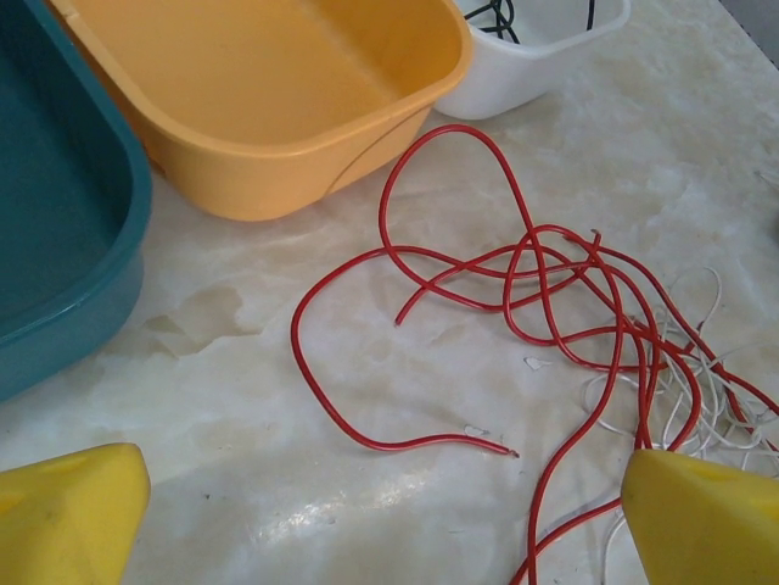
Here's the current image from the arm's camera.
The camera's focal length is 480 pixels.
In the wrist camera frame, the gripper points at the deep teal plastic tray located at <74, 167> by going up.
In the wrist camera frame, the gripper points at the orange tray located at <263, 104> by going up.
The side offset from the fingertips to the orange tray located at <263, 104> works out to 6.6 cm to the left.
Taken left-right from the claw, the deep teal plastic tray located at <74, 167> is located 13.6 cm to the left.
